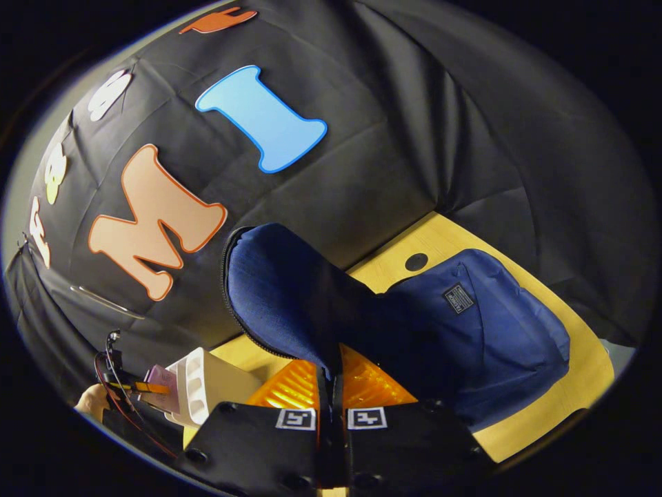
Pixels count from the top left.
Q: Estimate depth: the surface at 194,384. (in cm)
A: 34.3cm
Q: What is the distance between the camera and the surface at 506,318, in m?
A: 0.202m
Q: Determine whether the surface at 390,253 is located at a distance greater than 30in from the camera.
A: nope
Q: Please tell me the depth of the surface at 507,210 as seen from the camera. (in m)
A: 0.447m
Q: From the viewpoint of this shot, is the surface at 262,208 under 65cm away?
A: yep
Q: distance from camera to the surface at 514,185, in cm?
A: 44.6cm
